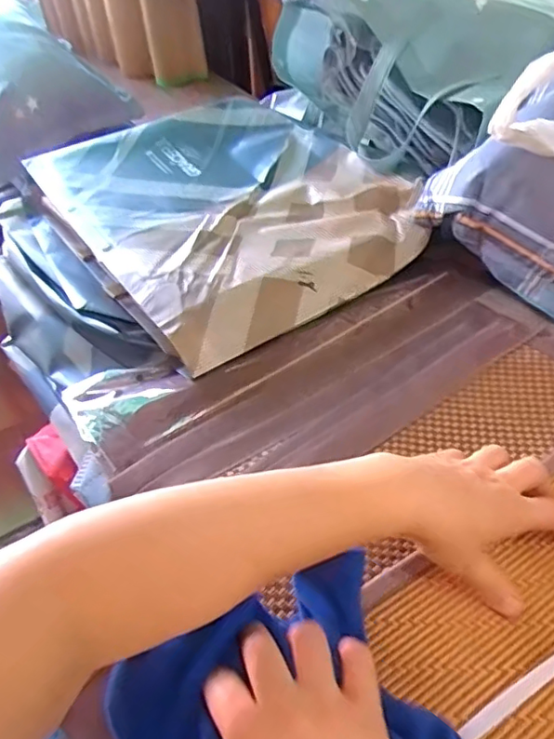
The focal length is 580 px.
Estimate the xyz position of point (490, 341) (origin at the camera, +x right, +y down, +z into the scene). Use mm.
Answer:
(210, -28, 571)

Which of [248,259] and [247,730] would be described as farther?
[248,259]

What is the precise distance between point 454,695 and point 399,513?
117 mm

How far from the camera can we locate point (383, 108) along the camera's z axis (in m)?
0.803

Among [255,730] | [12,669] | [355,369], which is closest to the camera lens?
[12,669]

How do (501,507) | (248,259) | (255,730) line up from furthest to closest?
(248,259)
(501,507)
(255,730)

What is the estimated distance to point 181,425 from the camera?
52.8 cm

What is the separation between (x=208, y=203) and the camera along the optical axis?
2.592 feet

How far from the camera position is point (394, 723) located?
0.989 feet

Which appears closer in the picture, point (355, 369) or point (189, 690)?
point (189, 690)

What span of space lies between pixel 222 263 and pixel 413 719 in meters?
0.491

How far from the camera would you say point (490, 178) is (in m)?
0.607

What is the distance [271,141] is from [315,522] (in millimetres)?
746

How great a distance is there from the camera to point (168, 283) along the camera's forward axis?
0.633 metres

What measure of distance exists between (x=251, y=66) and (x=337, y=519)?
93.19 inches

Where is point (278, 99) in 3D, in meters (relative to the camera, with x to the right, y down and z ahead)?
(0.003, -0.490, 1.050)

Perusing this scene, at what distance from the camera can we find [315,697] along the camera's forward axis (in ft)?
0.968

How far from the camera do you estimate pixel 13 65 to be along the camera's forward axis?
4.673 ft

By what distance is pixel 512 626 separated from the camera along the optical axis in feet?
1.218

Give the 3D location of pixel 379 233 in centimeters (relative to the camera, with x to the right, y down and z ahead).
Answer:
(12.4, -16.4, 69.9)

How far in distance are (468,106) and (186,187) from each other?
0.391 metres

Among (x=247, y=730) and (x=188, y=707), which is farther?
(x=188, y=707)

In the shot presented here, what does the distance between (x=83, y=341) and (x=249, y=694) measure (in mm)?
516
